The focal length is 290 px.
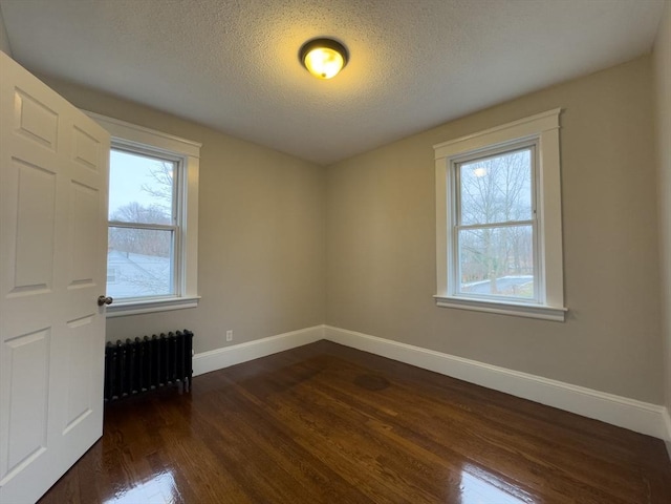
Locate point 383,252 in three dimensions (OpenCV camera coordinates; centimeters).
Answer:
(61, 1, 366)

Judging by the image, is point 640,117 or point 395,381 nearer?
point 640,117

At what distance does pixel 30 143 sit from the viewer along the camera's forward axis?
146 centimetres

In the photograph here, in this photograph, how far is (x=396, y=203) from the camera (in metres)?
3.51

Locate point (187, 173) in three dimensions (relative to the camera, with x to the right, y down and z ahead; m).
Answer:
(-1.54, -0.81, 2.99)

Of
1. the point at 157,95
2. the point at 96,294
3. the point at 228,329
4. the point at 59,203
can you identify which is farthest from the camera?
the point at 228,329

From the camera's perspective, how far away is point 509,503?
1.44 meters

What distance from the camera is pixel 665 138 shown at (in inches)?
68.5

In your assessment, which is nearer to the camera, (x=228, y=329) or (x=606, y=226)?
(x=606, y=226)

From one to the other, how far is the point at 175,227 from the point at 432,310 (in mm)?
2858

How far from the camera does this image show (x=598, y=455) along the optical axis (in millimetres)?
1793

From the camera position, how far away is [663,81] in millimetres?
1756

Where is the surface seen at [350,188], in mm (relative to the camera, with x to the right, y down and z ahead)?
(215, -896, 4066)

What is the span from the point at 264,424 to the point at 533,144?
3.23 metres

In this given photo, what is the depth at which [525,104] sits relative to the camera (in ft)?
8.35

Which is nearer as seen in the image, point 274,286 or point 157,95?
point 157,95

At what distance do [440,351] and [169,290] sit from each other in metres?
2.90

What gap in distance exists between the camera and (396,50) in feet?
6.54

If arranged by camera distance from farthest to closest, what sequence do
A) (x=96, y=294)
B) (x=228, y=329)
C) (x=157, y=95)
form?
1. (x=228, y=329)
2. (x=157, y=95)
3. (x=96, y=294)

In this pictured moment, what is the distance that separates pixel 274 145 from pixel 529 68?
267 centimetres

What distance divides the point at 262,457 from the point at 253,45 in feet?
8.73

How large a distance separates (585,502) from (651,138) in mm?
2329

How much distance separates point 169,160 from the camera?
2951mm
